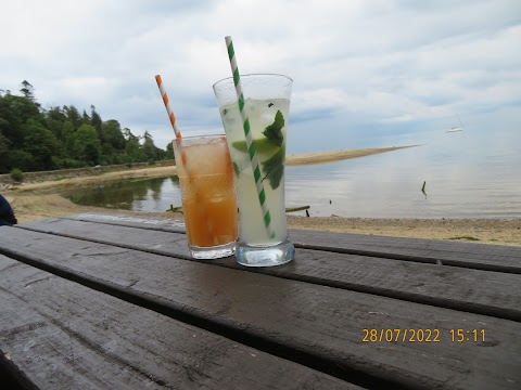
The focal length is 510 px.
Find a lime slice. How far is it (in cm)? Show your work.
Location: (258, 146)
Edge pixels: (231, 144), (279, 147)
Apparent span = sqrt((279 - 231)^2 + (147 - 144)^2) = 48 px
Real span ≈ 4.5 cm
Depth = focal length * real span / apparent span = 510 * 4.5 / 48 = 47.8 cm
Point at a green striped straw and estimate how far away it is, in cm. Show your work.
Location: (249, 140)
Edge pixels: (227, 38), (270, 237)
Apparent span = sqrt((270 - 227)^2 + (237 - 38)^2) = 204 px
Real span ≈ 18.7 cm
Depth = focal length * real span / apparent span = 510 * 18.7 / 204 = 46.8 cm
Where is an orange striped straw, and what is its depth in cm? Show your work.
Location: (179, 135)
Edge pixels: (155, 75), (216, 244)
Apparent span = sqrt((216 - 155)^2 + (244 - 75)^2) = 180 px
Real span ≈ 18.6 cm
Depth = focal length * real span / apparent span = 510 * 18.6 / 180 = 52.7 cm
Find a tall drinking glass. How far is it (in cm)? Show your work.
Location: (270, 164)
Edge pixels: (253, 75), (266, 265)
Apparent span = sqrt((266 - 253)^2 + (265 - 75)^2) = 190 px
Real span ≈ 18.0 cm
Depth = focal length * real span / apparent span = 510 * 18.0 / 190 = 48.3 cm
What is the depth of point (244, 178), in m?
0.491
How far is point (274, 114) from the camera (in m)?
0.480
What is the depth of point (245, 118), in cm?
46.7
